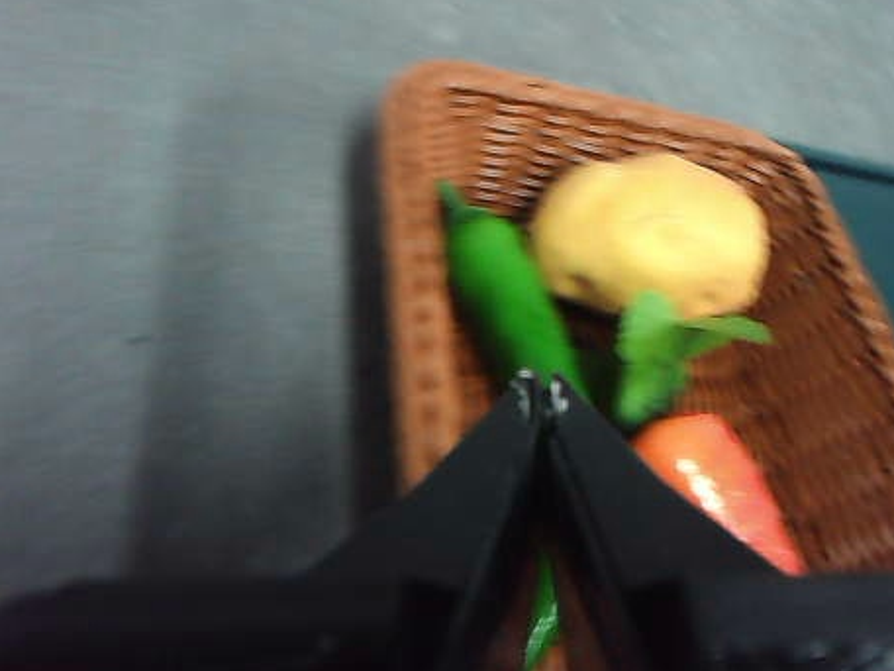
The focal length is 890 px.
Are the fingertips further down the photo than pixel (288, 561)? No
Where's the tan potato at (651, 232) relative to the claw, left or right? Right
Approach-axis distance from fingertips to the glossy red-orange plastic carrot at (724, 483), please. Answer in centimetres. Approximately 12.0 centimetres
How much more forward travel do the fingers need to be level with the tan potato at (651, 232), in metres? Approximately 0.174 metres
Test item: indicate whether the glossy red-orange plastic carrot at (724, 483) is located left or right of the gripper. Right
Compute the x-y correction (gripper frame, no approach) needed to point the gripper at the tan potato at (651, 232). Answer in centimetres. Right: 3.8 centimetres, then down: 3.9 centimetres
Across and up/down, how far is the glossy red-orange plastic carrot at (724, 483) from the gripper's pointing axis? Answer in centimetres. Right: 5.7 centimetres, then down: 10.3 centimetres
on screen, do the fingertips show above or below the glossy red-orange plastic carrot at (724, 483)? Above
